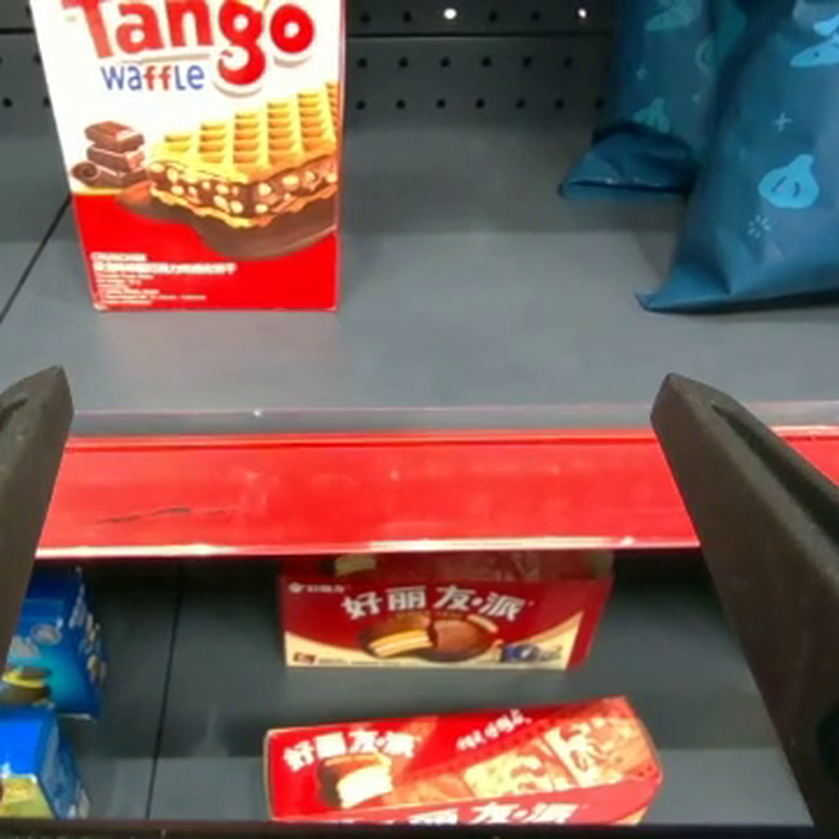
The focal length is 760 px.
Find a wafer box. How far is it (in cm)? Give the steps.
Position in the image: (516, 765)
Opposite edges: (266, 760), (658, 760)
Size in pixels = 658 − 266 = 392 px
Actual size ≈ 26.3 cm
Distance = focal length × actual size / size in pixels = 760 × 26.3 / 392 = 51.0 cm
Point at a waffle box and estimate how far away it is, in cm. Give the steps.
Position in the image: (194, 82)
Opposite edges: (64, 154), (339, 154)
Size in pixels = 339 − 64 = 275 px
Actual size ≈ 10.6 cm
Distance = focal length × actual size / size in pixels = 760 × 10.6 / 275 = 29.3 cm
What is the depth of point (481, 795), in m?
0.493
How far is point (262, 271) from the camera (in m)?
0.317
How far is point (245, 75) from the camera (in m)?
0.277
